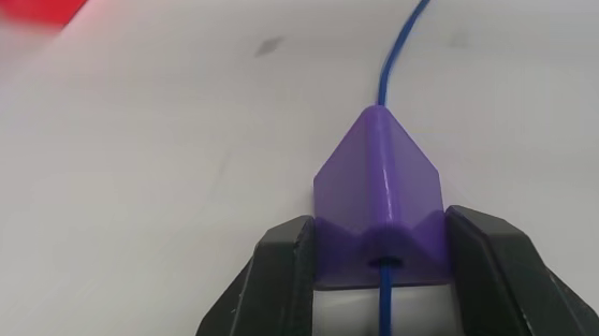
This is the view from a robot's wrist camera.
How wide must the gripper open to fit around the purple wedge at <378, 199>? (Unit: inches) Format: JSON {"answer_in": 1.2}
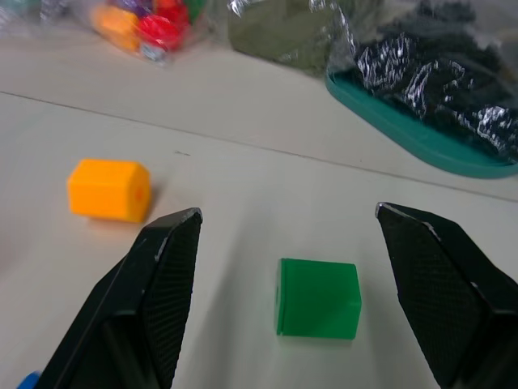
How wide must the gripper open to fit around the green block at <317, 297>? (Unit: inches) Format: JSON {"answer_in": 1.3}
